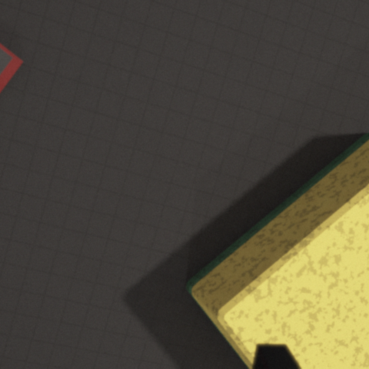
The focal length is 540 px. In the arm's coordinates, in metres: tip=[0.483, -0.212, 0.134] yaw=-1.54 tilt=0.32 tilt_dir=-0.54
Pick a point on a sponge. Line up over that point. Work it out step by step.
Sponge: pixel (335, 264)
Spot straight below the gripper: (19, 234)
Error right in the image ≈ 0.122 m
Error up in the image ≈ -0.006 m
Image right, in the arm's axes = (cos(yaw), sin(yaw)) = (cos(-1.54), sin(-1.54)) = (0.031, -1.000)
Image up, in the arm's axes = (-sin(yaw), cos(yaw)) = (1.000, 0.031)
Move = error right * image right + error up * image up = 0.122 * (0.031, -1.000) + (-0.006) * (1.000, 0.031) = (-0.002, -0.122) m
Target = tip + move = (0.483, -0.212) + (-0.002, -0.122) = (0.481, -0.334) m
Length of the move = sqrt((-0.002)^2 + (-0.122)^2) = 0.122 m
Lined up before the move (within 0.02 m)? 0.122 >= 0.02, so no
